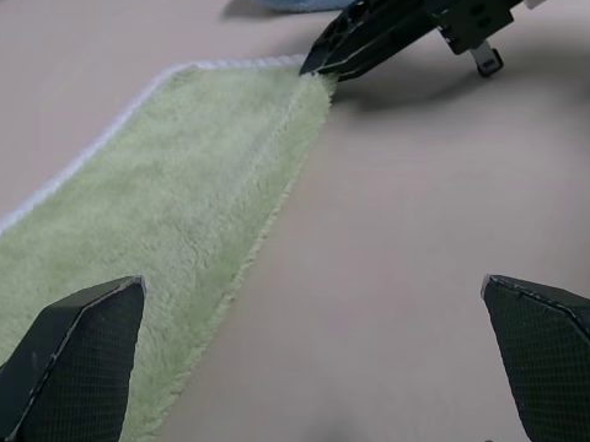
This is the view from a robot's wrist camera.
How far is the spot at (x=282, y=208) from where the picture was taken? Measure in mm. No need to be exact. Number only.
207

For the spot at (x=154, y=425) and the spot at (x=54, y=264), which is farther from the camera?
spot at (x=54, y=264)

what depth is the spot at (x=38, y=407) at
Measure in mm. No need to be exact. Number only.
57

How far from the camera would you say the spot at (x=347, y=86) is? Measure in mm. No need to be exact. Number only.
273

closer to camera: the spot at (x=198, y=79) or the spot at (x=207, y=415)?
spot at (x=207, y=415)

Between the spot at (x=154, y=425) and the spot at (x=198, y=79), how far is it? Measure in mm. No need to be exact. Number only.
216

